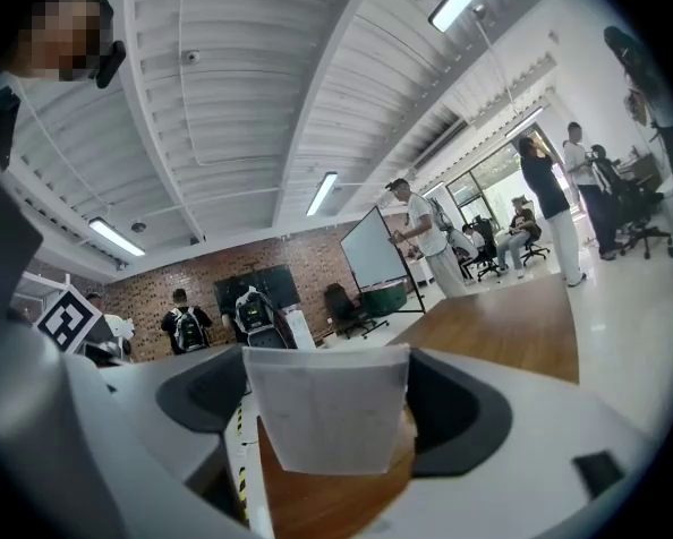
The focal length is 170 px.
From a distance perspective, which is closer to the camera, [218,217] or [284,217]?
[218,217]

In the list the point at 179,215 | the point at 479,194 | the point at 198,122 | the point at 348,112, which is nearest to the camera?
the point at 198,122

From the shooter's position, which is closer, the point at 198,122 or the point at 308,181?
the point at 198,122

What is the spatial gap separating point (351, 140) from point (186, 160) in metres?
2.336

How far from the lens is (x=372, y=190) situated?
4296 mm

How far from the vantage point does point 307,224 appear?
399.3 cm

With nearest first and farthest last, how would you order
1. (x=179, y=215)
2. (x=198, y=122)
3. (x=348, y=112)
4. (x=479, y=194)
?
(x=198, y=122), (x=348, y=112), (x=179, y=215), (x=479, y=194)

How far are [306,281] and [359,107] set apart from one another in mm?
3164

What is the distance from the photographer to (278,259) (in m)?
3.461

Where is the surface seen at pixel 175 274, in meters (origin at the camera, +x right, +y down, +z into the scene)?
(-3.090, 0.130, 2.512)

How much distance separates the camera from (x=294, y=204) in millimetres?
3491

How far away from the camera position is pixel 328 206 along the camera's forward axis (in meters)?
4.287

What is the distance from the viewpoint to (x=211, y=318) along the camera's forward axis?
2630 mm

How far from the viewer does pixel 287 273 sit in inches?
108.93

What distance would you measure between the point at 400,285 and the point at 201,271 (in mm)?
4312

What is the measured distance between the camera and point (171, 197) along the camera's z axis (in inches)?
61.26

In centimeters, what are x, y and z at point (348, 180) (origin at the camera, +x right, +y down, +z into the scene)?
(27.3, -190.7, 341.5)

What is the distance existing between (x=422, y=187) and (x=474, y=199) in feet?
5.296

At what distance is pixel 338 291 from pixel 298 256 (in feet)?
3.775

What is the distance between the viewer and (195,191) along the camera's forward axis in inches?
74.15

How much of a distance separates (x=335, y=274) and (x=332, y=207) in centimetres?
180.2

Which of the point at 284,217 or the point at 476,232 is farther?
the point at 284,217

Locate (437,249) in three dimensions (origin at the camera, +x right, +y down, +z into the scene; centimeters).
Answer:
(104.7, -19.6, 163.2)
